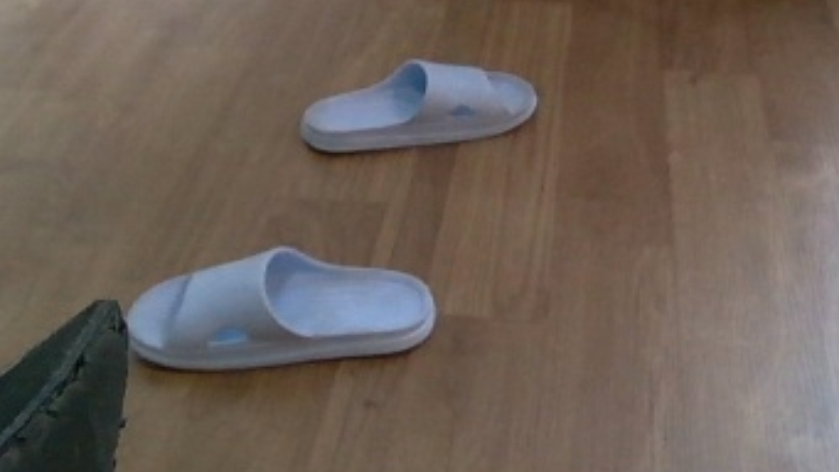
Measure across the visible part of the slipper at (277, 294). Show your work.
Physical span ≈ 8.7 cm
Endpoints: (273, 249), (285, 362)
Span in the image = sqrt((285 - 273)^2 + (362 - 249)^2) = 114 px
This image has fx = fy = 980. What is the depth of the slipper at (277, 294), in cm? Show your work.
Depth = focal length * physical span / span in the image = 980 * 8.7 / 114 = 74.8 cm
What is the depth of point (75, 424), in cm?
8.6
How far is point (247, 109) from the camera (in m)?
1.062
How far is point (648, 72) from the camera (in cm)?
112.0
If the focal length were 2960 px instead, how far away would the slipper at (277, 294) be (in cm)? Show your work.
Depth = focal length * physical span / span in the image = 2960 * 8.7 / 114 = 225.9 cm
